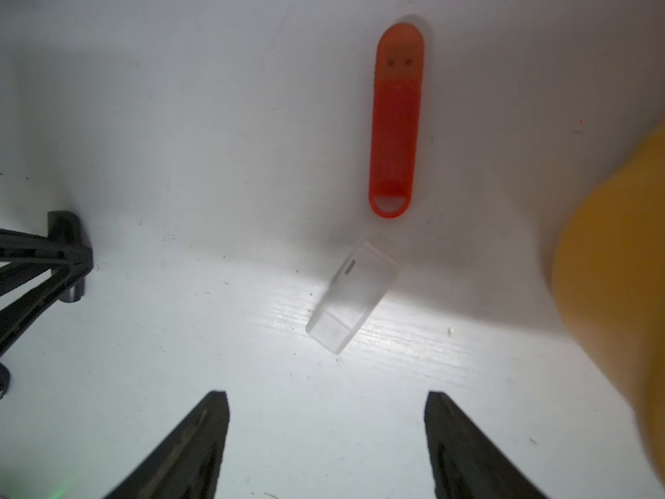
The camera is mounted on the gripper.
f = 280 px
Q1. What's the z-distance of the spot at 267,122 from the camera (m)? Roughly is fine. Answer in a sentence.
A1. The z-distance from the camera to the spot at 267,122 is 0.12 metres.

Q2. Of the two, the white flash drive @ 351,298 and the orange-red flash drive @ 393,120, which one is farther back? Answer in a sentence.
A2. Measured from the camera, the farther of the white flash drive @ 351,298 and the orange-red flash drive @ 393,120 is the white flash drive.

Q3. Figure out whether the spot at 407,43 or the spot at 407,302 is nearer the camera. Answer in a sentence.
A3. From the camera's viewpoint, the closer of the spot at 407,302 and the spot at 407,43 is the spot at 407,43.

Q4. whether the spot at 87,140 is farther from the viewer than the spot at 82,315
Answer yes or no.
A4. No

Q5. Can you see whether the spot at 99,241 or the spot at 384,239 is farther from the camera? Answer in a sentence.
A5. Given the spot at 99,241 and the spot at 384,239, the farther one from the lens is the spot at 99,241.

Q6. The white flash drive @ 351,298 to the orange-red flash drive @ 393,120, how far (m)? Roughly is fine. Reply in plain English.
A6. Straight-line distance, the white flash drive @ 351,298 to the orange-red flash drive @ 393,120: 0.07 metres.

Q7. how far between the spot at 407,302 and the spot at 407,43
(in m) Roughly is fine. Answer in a sentence.
A7. In the real scene, the spot at 407,302 and the spot at 407,43 are separated by 0.09 metres, point to point.

